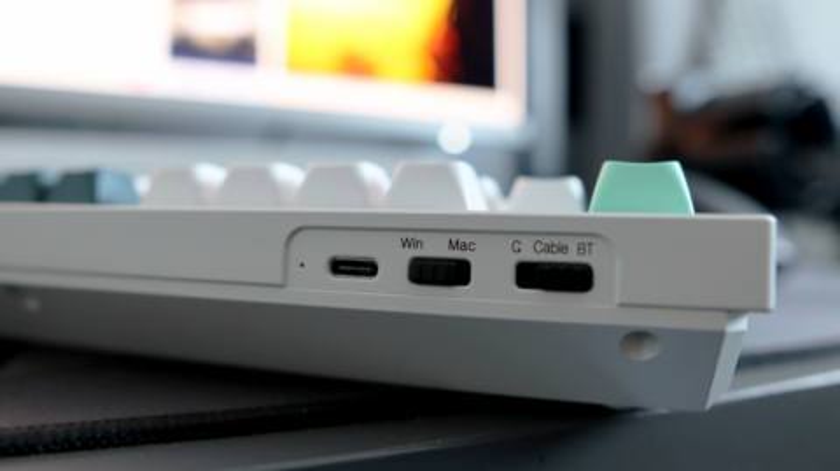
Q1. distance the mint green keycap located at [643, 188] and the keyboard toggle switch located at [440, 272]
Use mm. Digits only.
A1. 39

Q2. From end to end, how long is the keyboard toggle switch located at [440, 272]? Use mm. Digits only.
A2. 11

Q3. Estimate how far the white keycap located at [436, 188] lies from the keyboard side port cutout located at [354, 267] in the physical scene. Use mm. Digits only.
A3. 23

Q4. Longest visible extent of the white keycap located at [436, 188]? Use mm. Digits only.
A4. 18

